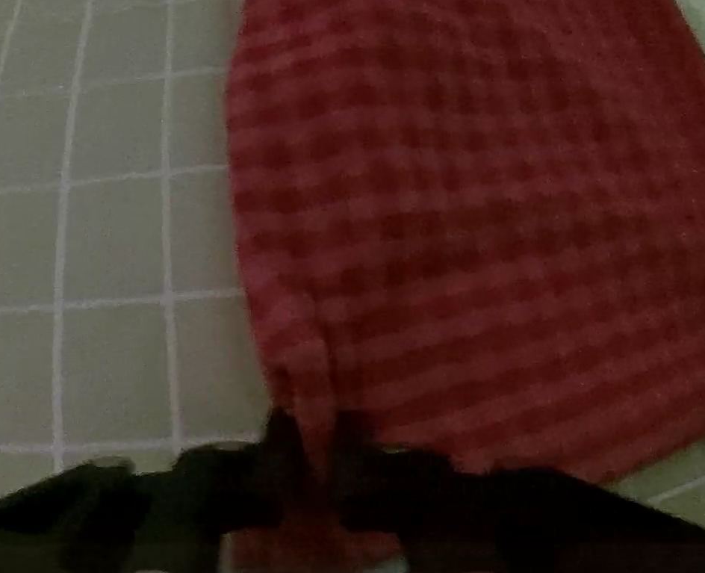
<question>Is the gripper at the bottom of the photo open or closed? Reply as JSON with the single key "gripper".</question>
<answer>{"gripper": "closed"}</answer>
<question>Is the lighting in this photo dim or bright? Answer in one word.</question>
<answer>Dim</answer>
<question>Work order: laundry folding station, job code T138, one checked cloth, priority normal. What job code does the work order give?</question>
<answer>T138</answer>
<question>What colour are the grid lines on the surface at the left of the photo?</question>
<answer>white or pale grey</answer>
<question>Range to the red striped cloth near (480, 137)? (Unit: m)</question>
<answer>0.175 m</answer>
